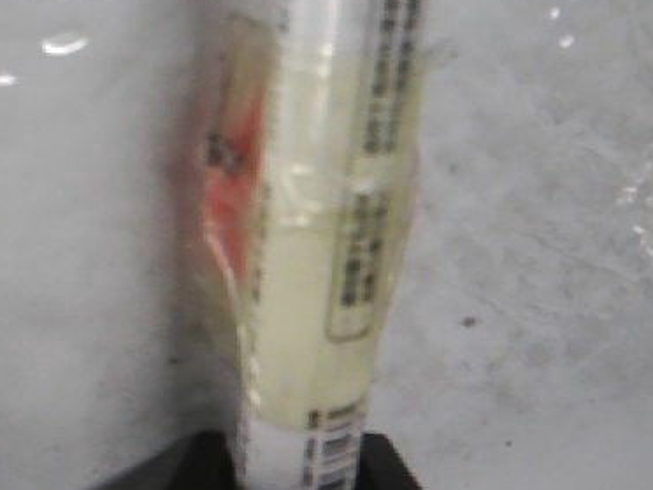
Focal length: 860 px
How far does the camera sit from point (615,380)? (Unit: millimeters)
Its depth is about 172 mm.
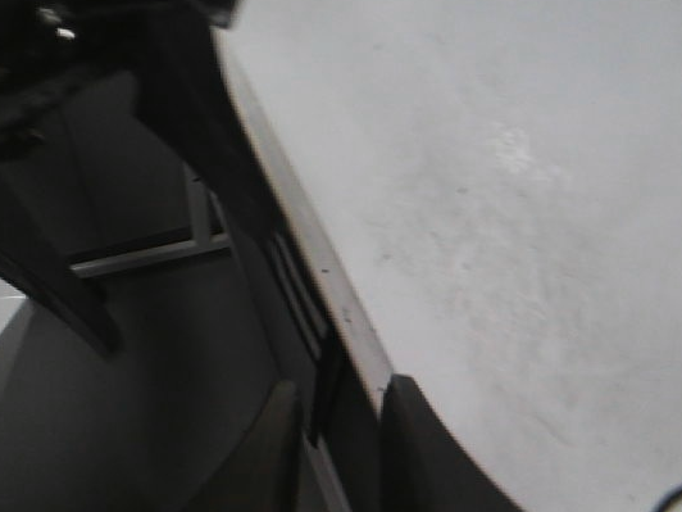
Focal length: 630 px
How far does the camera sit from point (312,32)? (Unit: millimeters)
Its depth is about 429 mm.
